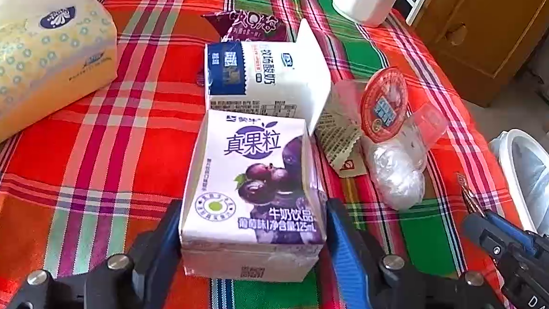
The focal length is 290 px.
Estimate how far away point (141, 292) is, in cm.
6.6
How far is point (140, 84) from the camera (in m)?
0.186
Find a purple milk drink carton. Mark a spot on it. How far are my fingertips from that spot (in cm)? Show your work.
Where the fingertips would meet: at (253, 205), depth ≈ 13.1 cm
Purple milk drink carton: at (251, 219), depth ≈ 9.9 cm
Forward = object depth − fingertip depth = 9.9 − 13.1 = -3.2 cm
Right of the fingertips ≈ -0.1 cm
Down from the fingertips ≈ -0.3 cm
Straight-line distance = √(forward² + right² + down²) = √((-3.2)² + (-0.1)² + (-0.3)²) = 3.2 cm
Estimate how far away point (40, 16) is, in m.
0.128
